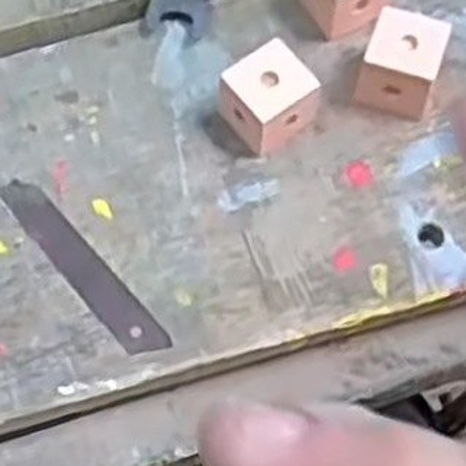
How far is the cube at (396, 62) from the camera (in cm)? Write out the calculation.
Edges: (417, 12), (383, 112)
Physical size ≈ 4.6 cm
Size in the image = √((417 - 383)² + (112 - 12)²) = 106 px
Focal length ≈ 1090 px
Depth = focal length · physical size / size in the image = 1090 · 4.6 / 106 = 47.3 cm
